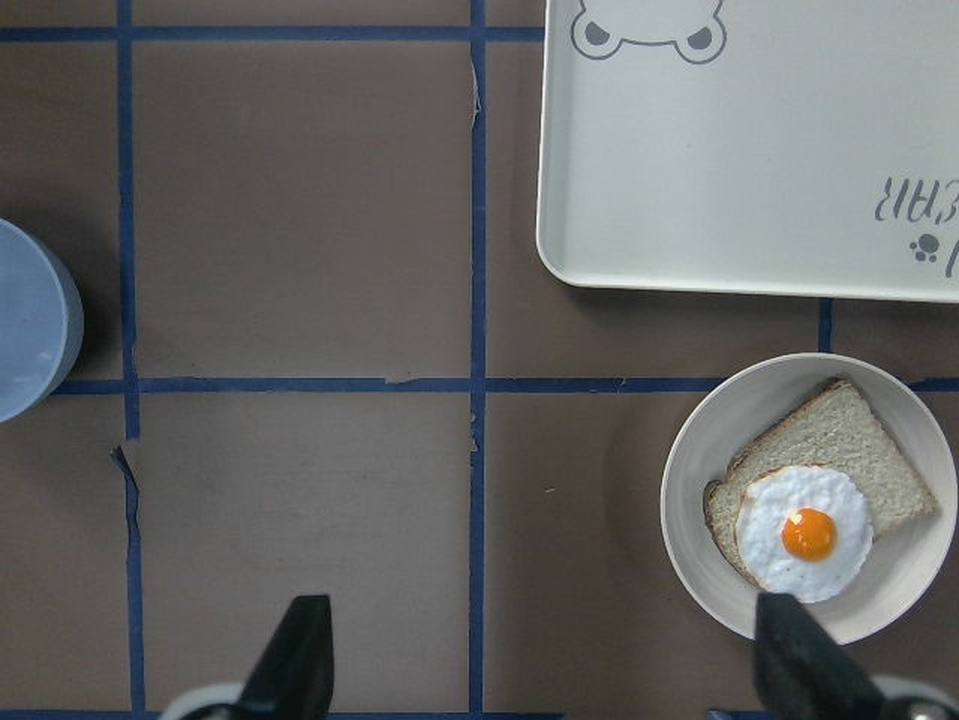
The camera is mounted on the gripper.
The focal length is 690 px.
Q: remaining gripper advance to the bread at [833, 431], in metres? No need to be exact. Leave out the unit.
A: 0.30
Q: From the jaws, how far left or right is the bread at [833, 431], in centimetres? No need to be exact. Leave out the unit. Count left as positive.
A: -22
